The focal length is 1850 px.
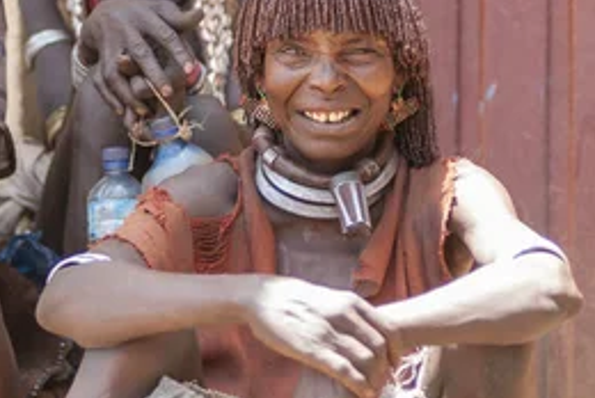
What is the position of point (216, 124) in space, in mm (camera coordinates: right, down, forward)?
(-181, -166, 4118)

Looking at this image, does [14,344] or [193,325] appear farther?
[14,344]

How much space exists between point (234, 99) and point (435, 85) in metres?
0.54

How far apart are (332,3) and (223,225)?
1.49 feet

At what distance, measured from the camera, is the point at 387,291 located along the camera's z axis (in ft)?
11.1

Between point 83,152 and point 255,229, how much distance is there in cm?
91

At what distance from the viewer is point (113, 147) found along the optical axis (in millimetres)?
4086

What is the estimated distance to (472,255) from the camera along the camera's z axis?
10.8ft

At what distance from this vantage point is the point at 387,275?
3387 mm

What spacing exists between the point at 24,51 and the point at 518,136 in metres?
1.28

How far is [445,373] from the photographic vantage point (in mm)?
3145

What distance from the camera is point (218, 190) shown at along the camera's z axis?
11.2 feet

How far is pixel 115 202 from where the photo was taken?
4013 millimetres

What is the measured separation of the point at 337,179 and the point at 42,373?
1.02 m

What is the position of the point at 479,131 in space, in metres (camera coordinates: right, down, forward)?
(0.45, -0.17, 4.62)

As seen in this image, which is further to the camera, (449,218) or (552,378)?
(552,378)

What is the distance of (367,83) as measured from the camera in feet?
10.8

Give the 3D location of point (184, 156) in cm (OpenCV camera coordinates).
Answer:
(-25, -9, 405)

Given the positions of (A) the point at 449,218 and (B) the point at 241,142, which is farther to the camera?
(B) the point at 241,142

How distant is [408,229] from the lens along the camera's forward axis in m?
3.37

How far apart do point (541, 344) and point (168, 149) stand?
1.13 meters
